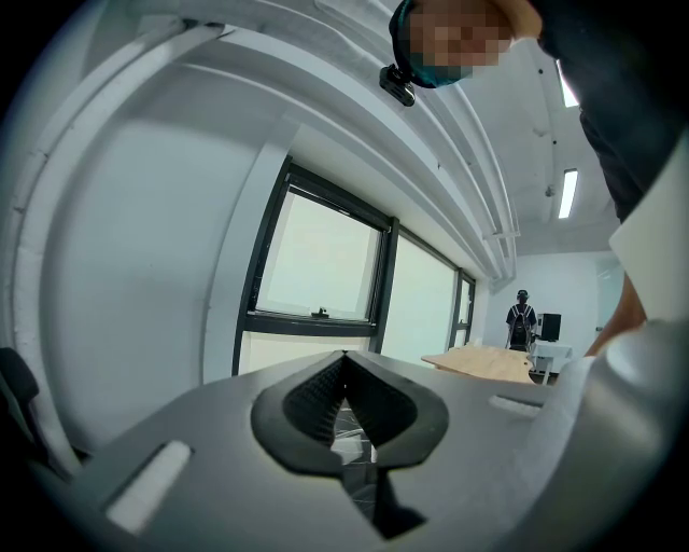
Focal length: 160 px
farther target (the spot at x=381, y=286, the spot at x=270, y=303): the spot at x=381, y=286
camera depth of the spot at x=278, y=202: 78.3cm
the spot at x=199, y=344 z-depth: 37.5cm
est. distance the spot at x=270, y=303 to the spot at x=384, y=313: 78.7cm
